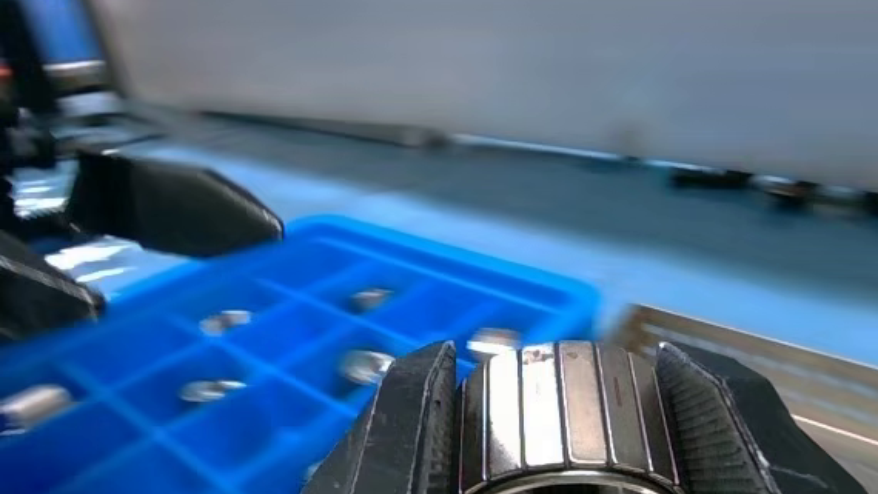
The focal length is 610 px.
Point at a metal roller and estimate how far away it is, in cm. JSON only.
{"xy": [570, 487], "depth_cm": 8.3}
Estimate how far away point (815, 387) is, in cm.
29.1
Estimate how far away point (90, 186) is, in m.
0.176
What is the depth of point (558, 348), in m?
0.090
